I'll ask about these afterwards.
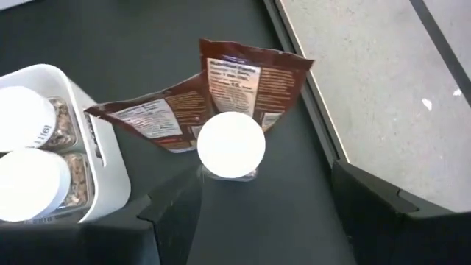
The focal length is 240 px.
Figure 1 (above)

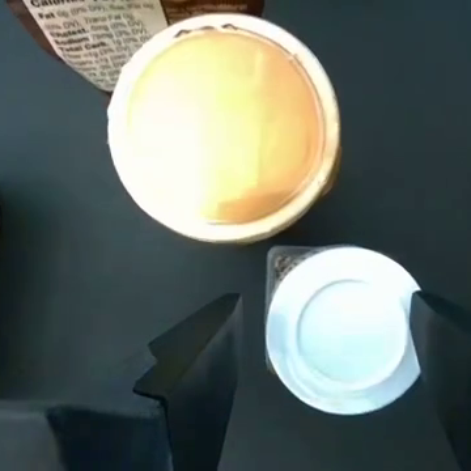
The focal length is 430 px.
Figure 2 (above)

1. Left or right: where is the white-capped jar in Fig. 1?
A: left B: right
A
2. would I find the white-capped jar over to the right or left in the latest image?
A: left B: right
B
